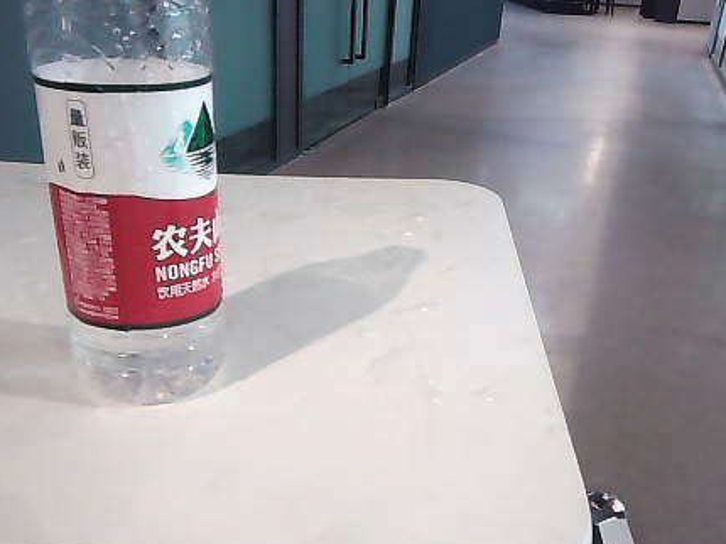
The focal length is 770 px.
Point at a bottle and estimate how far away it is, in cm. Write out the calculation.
Location: (130, 186)
Endpoints: (48, 171), (215, 160)
Span in pixels = sqrt((215 - 48)^2 + (171 - 160)^2) = 167 px
Real span: about 6.0 cm
Depth = focal length * real span / span in pixels = 770 * 6.0 / 167 = 27.7 cm
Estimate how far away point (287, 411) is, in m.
0.32
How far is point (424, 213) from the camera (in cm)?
55.9
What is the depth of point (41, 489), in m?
0.27
